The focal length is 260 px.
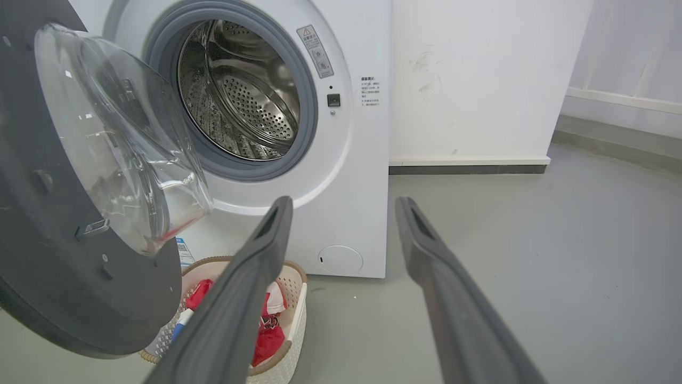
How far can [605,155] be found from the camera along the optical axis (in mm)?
1152

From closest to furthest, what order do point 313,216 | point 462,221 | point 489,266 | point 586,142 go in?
point 313,216 → point 489,266 → point 462,221 → point 586,142

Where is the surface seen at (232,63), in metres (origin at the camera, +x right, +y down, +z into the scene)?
(-0.323, -0.385, 0.800)

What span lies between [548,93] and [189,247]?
4.211 feet

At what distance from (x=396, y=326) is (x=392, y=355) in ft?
0.21

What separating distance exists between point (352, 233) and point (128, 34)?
1.878 feet

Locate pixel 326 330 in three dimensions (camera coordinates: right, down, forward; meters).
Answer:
(-0.027, 0.326, 0.605)

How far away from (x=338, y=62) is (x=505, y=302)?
660 millimetres

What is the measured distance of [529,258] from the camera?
0.73m

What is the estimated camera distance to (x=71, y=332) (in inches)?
7.30

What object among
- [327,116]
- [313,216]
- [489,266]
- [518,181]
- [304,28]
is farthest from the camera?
[518,181]

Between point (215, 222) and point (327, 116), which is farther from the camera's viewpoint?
point (215, 222)

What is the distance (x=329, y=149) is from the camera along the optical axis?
514 millimetres

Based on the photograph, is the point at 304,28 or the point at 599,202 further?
the point at 599,202

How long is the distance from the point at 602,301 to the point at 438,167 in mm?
671

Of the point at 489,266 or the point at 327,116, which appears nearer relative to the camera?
the point at 327,116

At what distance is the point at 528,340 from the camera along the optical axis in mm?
542

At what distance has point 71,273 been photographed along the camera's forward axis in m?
0.18

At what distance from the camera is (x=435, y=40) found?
88.2 centimetres

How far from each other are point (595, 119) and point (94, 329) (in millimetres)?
1965

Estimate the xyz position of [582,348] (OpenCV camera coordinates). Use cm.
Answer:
(51.1, 33.1, 52.0)

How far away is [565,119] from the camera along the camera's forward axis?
1.38m

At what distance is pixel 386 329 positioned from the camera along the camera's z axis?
1.955 ft
